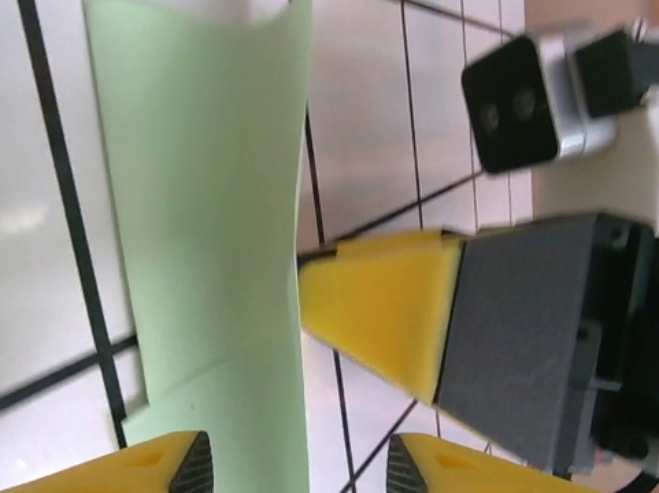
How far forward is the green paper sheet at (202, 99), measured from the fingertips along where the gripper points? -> 8.5 centimeters
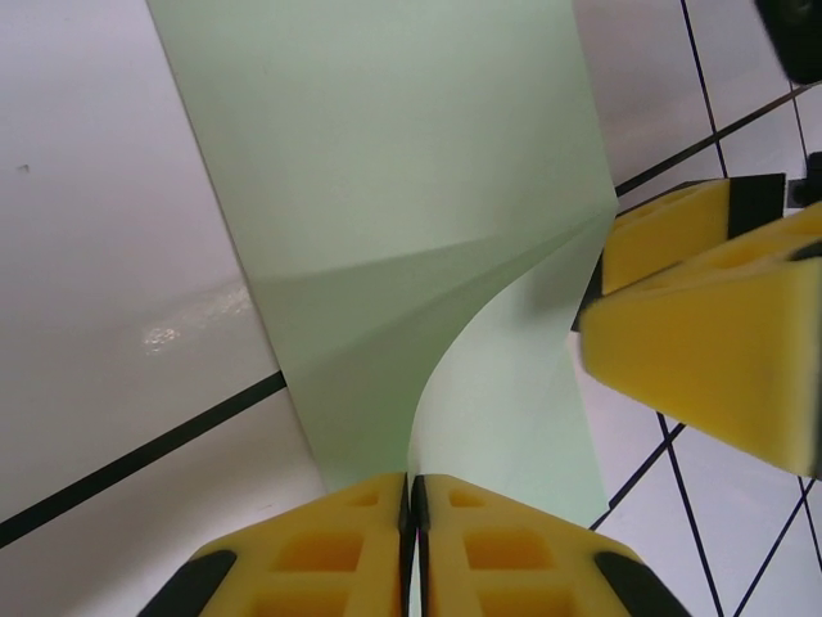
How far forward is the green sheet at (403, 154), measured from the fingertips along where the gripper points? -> 7.1 centimeters
